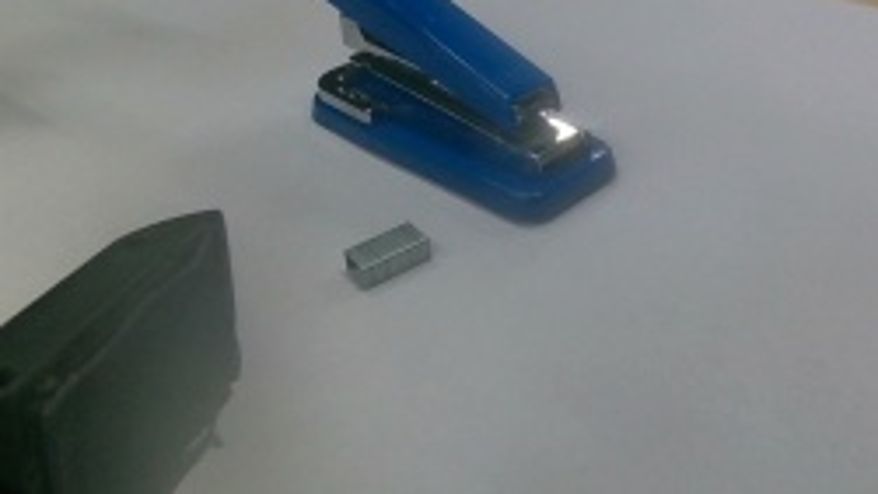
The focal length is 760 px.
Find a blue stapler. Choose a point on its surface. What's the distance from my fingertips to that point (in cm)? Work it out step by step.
Where the fingertips would meet: pixel (576, 233), depth ≈ 11.2 cm
Blue stapler: pixel (439, 96), depth ≈ 28.6 cm
Forward = object depth - fingertip depth = 28.6 - 11.2 = 17.4 cm
Right of the fingertips ≈ -3.8 cm
Down from the fingertips ≈ -4.1 cm
Straight-line distance = √(forward² + right² + down²) = √(17.4² + (-3.8)² + (-4.1)²) = 18.3 cm
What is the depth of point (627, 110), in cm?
32.0
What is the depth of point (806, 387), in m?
0.191
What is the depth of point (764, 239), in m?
0.241
